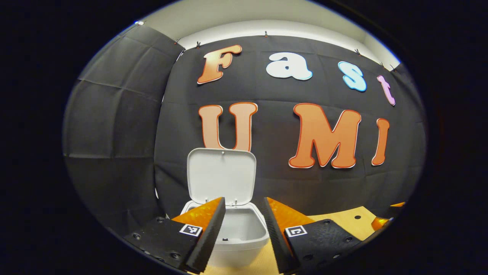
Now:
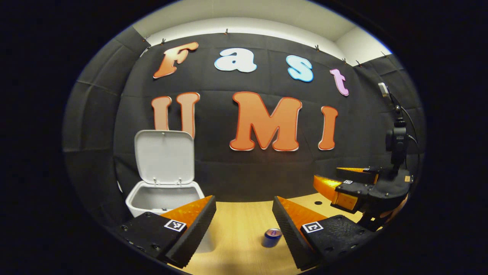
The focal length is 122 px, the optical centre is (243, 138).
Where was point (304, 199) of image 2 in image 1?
[345, 214]
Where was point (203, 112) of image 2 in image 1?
[261, 124]
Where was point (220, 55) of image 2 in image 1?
[270, 59]
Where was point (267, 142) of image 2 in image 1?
[326, 159]
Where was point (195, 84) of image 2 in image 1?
[248, 92]
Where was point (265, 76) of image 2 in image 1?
[323, 84]
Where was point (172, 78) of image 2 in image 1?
[219, 84]
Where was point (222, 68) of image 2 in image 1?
[276, 74]
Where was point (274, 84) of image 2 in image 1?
[333, 94]
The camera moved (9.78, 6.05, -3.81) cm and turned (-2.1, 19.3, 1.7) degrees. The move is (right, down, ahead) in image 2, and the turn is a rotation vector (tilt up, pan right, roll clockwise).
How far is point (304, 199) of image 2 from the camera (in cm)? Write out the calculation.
Same point in image 1: (345, 214)
Lens distortion: too large to triangulate
Depth ≈ 64.0 cm
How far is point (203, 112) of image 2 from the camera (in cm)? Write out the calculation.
Same point in image 1: (261, 124)
Lens distortion: too large to triangulate
Depth ≈ 59.8 cm
